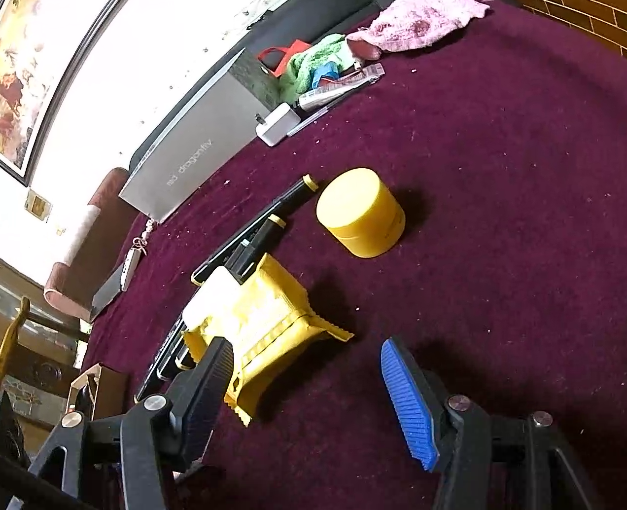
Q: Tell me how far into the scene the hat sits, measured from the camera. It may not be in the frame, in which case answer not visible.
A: not visible
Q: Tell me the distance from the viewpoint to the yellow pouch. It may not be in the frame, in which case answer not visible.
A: 142 mm
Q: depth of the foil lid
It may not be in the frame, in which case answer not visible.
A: not visible
